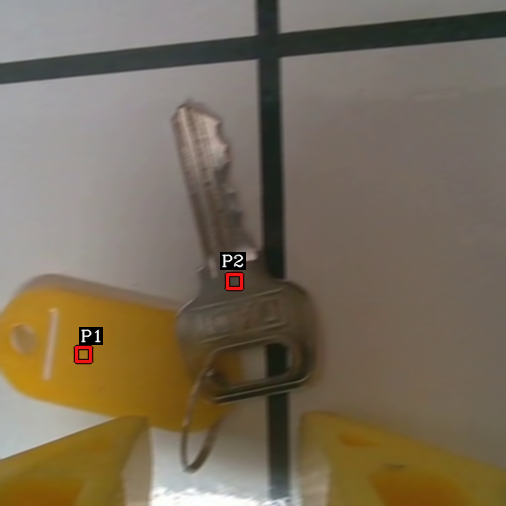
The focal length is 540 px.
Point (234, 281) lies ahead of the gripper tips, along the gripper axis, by 1.6 cm.
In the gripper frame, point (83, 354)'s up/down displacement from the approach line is 0.7 cm up.
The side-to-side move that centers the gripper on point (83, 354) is 2.7 cm left.
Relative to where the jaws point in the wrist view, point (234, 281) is 2.3 cm up.
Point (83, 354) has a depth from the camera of 10.4 cm.
